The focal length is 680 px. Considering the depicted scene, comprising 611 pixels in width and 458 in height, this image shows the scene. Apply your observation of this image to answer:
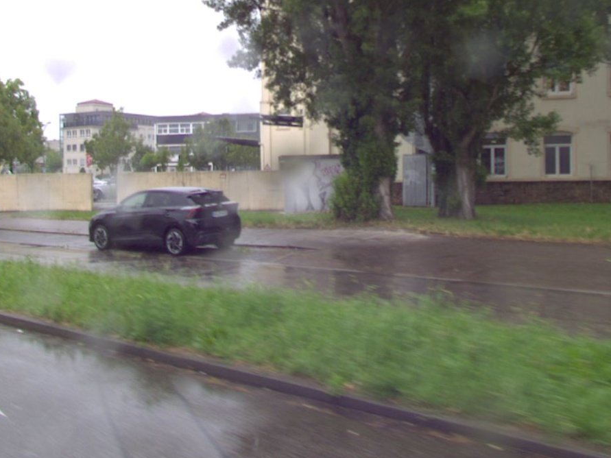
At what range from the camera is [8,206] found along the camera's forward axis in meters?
33.1

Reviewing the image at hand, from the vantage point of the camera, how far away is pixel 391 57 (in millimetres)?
18128

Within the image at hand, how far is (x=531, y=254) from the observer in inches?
557

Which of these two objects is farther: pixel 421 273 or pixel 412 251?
pixel 412 251

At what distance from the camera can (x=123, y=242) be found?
16273 millimetres

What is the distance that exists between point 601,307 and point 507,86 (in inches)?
715

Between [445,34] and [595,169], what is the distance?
61.0 feet

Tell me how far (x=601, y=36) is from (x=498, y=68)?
8.36 ft

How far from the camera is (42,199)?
32802 mm

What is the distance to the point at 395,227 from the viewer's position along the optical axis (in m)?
18.2

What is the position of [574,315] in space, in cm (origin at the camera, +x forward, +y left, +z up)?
(3322, -1228, -376)

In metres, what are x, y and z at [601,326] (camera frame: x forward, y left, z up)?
(33.05, -13.38, -4.25)

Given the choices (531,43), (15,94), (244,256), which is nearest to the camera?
(244,256)

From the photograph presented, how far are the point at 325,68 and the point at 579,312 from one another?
66.2 ft

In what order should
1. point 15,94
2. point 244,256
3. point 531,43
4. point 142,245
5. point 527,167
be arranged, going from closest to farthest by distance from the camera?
point 244,256, point 142,245, point 531,43, point 527,167, point 15,94

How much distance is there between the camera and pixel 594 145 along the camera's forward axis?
3281 centimetres

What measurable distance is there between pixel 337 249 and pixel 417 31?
235 inches

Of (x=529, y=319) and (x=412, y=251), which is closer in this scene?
(x=412, y=251)

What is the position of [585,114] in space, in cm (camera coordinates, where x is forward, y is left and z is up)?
(3279, -1284, 518)

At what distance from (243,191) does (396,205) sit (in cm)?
1292

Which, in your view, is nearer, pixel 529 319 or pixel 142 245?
pixel 142 245

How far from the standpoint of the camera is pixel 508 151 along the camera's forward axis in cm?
3329

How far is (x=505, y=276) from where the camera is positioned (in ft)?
38.2
